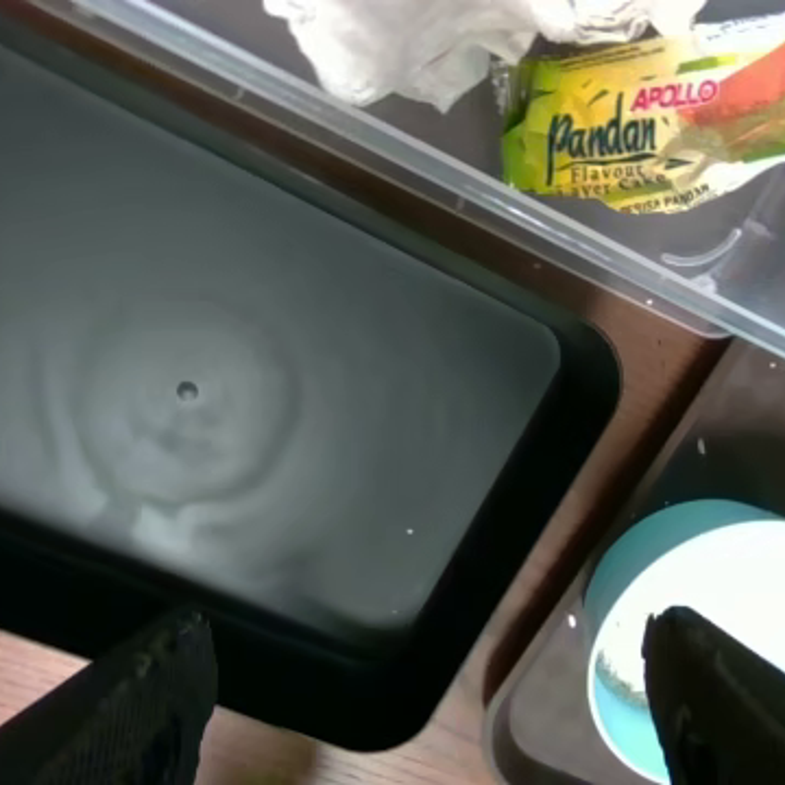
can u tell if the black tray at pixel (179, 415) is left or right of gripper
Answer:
left
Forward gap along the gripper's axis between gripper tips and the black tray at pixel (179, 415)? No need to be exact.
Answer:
17 cm
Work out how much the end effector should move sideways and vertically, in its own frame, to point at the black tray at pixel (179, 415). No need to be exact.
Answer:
9 cm left / 5 cm down
